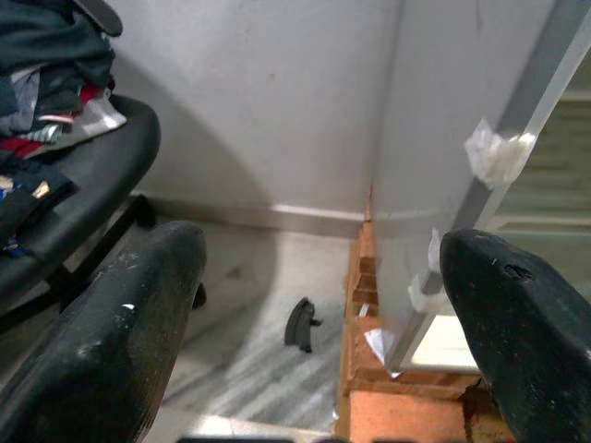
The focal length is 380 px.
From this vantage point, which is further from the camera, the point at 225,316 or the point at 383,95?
the point at 225,316

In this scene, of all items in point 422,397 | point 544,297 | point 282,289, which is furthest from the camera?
point 282,289

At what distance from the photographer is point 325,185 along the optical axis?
2.932 feet

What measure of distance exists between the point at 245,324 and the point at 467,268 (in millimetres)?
832

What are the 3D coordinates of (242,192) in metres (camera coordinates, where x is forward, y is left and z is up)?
(0.957, 0.138, 0.071)

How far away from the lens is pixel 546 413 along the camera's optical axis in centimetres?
6.2

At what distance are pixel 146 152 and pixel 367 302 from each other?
549 millimetres

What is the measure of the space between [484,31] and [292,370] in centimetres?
72.4

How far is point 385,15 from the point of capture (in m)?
0.610

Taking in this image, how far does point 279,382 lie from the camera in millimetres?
792

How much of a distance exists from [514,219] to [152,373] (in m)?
0.459

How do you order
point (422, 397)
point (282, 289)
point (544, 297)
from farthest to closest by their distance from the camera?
point (282, 289)
point (422, 397)
point (544, 297)

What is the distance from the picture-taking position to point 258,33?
67.0cm

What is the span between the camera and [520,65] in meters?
0.216

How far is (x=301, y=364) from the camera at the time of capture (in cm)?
81.5

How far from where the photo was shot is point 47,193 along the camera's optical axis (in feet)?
1.610

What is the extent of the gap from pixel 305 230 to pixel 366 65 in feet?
1.513

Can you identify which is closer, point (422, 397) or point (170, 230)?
point (170, 230)

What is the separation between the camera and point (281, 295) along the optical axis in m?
0.911

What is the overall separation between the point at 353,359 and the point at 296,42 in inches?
22.61

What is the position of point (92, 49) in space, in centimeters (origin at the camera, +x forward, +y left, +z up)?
(54.3, 29.6, 24.8)

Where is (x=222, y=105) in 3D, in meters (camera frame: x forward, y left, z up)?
(0.791, 0.157, 0.242)

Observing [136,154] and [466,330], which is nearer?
[466,330]
